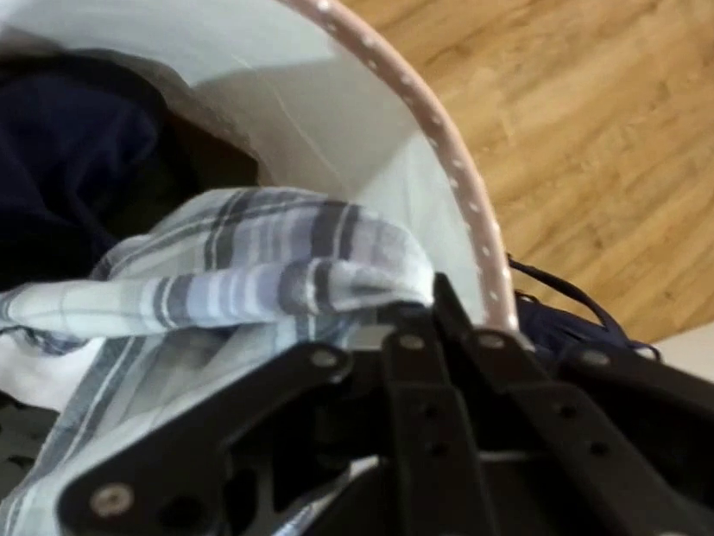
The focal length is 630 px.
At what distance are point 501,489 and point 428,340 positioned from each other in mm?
44

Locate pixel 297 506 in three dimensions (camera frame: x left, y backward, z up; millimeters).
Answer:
(11, -117, -44)

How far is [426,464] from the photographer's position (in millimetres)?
87

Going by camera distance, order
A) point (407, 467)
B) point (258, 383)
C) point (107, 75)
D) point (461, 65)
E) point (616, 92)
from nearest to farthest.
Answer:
1. point (407, 467)
2. point (258, 383)
3. point (107, 75)
4. point (461, 65)
5. point (616, 92)

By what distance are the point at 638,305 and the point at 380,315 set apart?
196.7cm

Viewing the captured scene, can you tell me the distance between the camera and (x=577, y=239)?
175.9 cm

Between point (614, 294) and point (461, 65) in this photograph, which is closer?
point (461, 65)

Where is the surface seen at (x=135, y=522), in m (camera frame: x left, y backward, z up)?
(0.029, -0.081, -0.033)

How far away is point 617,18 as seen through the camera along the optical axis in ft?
5.695

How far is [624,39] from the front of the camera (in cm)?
176.4

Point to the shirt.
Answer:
(282, 267)

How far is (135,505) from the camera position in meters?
0.083

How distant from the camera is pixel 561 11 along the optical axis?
1623 mm

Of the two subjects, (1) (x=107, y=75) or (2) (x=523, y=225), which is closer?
(1) (x=107, y=75)

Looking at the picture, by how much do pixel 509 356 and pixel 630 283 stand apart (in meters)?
1.936

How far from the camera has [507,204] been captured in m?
1.608

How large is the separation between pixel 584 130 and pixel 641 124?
236 millimetres

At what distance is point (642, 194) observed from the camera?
6.193 feet
